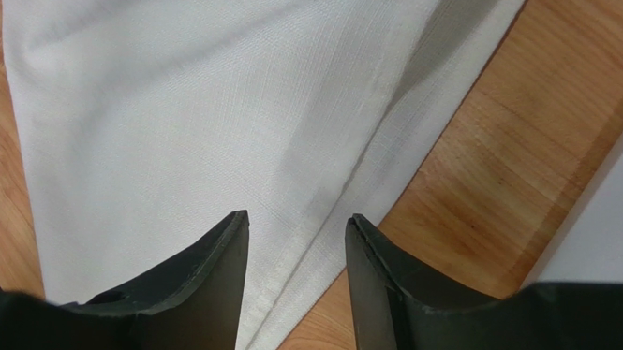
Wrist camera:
1. From the tips of the fingers, how far forward along the approach axis is the cloth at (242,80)? [inches] Reply in plain English.
The axial distance from the jaws to the cloth is 2.9 inches.
2. How far do I need to slide sideways to line up with the cloth? [inches] Reply in plain English.
The lateral shift required before the jaws line up with the cloth is 1.0 inches left.
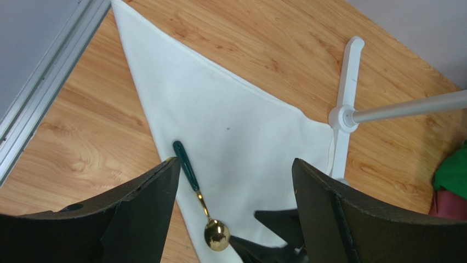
3. From the tips of the fingers, how far forward along the approach axis is the handle? [inches] Reply in plain English.
The axial distance from the jaws to the handle is 4.4 inches.
4. How far do I need to slide sideways to line up with the white napkin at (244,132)? [inches] Reply in plain English.
The lateral shift required before the jaws line up with the white napkin is 0.5 inches right.
